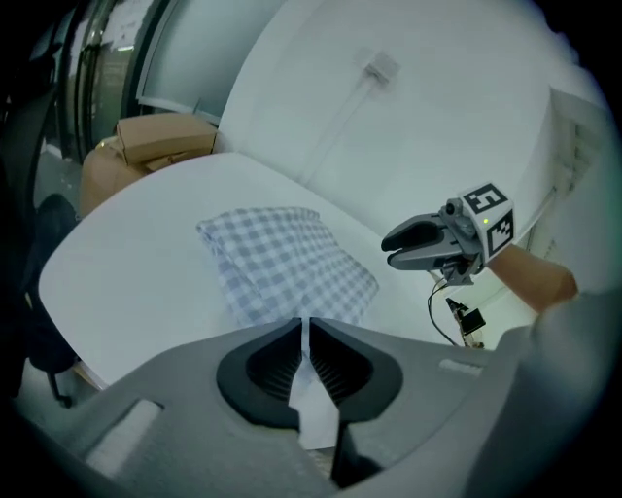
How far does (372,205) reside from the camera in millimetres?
611

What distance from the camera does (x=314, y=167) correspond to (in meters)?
0.509

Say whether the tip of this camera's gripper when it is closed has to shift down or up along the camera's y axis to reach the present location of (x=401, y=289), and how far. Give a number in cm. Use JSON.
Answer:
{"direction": "down", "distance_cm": 7.6}

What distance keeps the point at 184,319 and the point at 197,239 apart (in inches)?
4.38

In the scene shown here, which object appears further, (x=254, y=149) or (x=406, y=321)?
(x=254, y=149)

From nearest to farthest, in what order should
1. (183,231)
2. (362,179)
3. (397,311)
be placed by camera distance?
1. (183,231)
2. (397,311)
3. (362,179)

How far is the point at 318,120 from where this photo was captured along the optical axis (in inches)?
15.55

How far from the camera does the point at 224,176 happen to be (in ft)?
1.017

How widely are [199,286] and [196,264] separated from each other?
0.104 ft

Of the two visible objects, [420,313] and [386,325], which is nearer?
[386,325]

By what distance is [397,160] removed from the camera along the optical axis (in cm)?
47.2

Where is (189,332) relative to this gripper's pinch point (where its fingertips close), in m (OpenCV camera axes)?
(-0.128, 0.033, 0.002)

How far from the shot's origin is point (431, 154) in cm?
43.3

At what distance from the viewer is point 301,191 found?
0.482 m

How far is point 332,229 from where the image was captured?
0.411m

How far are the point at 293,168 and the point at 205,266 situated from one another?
475mm

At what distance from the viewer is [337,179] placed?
537 mm

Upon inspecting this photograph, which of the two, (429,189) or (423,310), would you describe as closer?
(423,310)

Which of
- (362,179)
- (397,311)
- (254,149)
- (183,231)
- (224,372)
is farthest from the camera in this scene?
(362,179)

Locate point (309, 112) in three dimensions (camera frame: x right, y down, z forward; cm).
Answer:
(0.6, -43.5, 37.7)

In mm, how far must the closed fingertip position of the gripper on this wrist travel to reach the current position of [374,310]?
220

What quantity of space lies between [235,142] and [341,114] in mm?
373

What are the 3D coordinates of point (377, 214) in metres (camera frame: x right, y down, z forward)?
(0.326, -0.152, 0.641)

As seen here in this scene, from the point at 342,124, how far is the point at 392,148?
0.207m

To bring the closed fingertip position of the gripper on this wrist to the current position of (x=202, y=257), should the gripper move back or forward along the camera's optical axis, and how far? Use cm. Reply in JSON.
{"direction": "forward", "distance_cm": 6.1}

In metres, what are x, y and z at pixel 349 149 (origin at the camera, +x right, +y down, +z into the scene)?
(0.149, -0.349, 0.459)

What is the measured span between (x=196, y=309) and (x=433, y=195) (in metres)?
0.900
